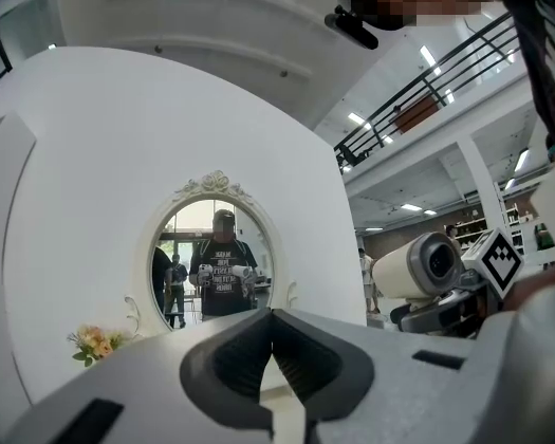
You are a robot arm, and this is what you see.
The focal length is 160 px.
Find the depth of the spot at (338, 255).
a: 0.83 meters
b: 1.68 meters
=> a
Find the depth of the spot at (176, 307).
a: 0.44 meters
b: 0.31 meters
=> a
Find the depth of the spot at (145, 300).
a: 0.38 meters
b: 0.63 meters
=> a
